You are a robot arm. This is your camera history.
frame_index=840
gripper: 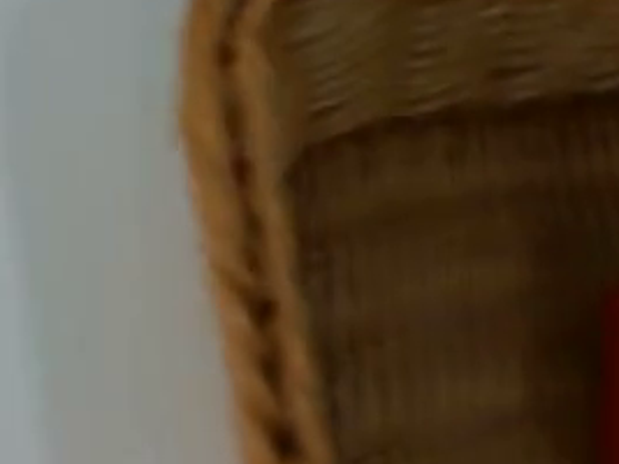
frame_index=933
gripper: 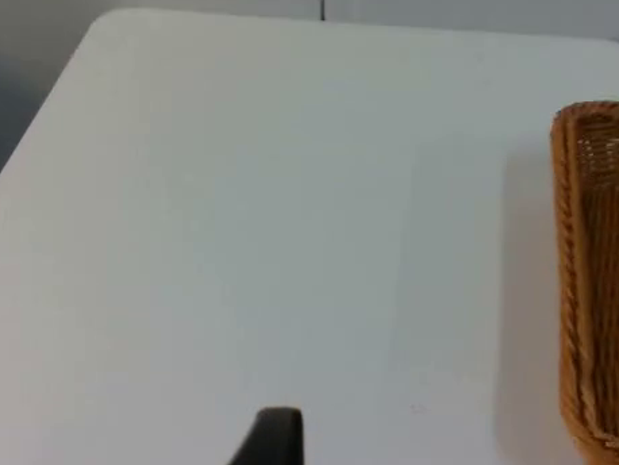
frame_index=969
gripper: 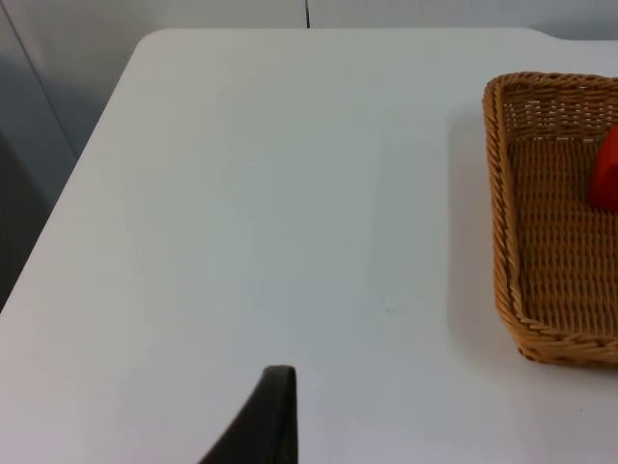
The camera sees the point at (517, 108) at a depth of 563 millimeters.
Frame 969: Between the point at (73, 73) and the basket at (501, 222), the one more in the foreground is the basket at (501, 222).
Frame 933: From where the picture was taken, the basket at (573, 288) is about 460 millimeters away.
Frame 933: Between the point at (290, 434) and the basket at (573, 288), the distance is 354 millimeters.
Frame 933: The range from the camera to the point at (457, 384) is 486 millimeters.
